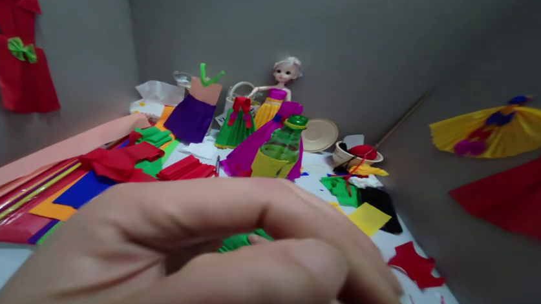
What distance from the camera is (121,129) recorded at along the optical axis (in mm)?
451

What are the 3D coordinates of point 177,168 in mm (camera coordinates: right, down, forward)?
(-199, 46, 403)

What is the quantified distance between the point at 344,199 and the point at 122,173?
1.634ft

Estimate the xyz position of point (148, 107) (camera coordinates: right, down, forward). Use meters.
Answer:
(-0.371, -0.181, 0.589)

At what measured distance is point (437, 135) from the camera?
529 millimetres

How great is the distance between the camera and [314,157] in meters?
0.72

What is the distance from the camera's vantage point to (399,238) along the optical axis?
0.44 m

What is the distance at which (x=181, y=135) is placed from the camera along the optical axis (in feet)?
1.80

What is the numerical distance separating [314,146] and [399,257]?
447mm

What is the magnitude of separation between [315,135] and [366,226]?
1.272 feet

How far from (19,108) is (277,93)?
0.52 metres

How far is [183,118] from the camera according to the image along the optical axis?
53.7 cm

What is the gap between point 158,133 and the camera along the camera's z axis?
1.711 feet

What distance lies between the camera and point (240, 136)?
1.900ft

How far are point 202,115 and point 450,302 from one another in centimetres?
67.1

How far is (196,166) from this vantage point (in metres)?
0.45

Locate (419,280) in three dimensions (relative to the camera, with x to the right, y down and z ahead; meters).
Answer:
(0.252, 0.291, 0.354)
